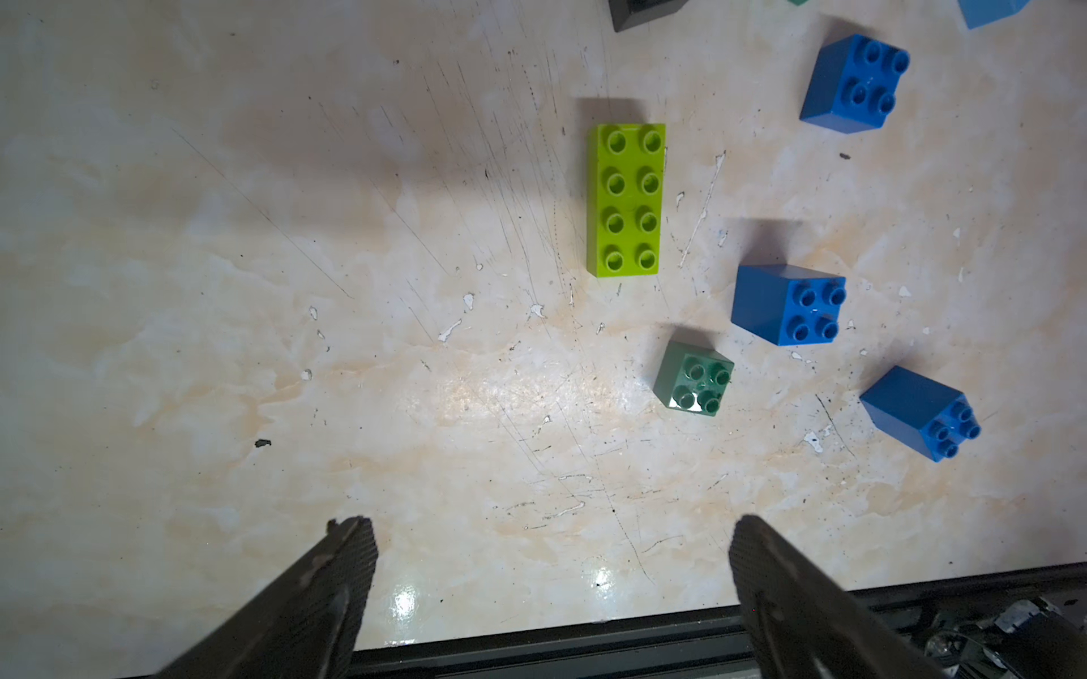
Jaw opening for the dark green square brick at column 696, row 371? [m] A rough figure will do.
0.04 metres.
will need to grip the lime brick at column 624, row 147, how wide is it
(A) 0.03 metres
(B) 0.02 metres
A
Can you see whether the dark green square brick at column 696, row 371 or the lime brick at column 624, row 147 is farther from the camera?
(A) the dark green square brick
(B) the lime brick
A
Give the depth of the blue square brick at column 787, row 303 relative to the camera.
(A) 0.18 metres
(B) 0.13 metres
A
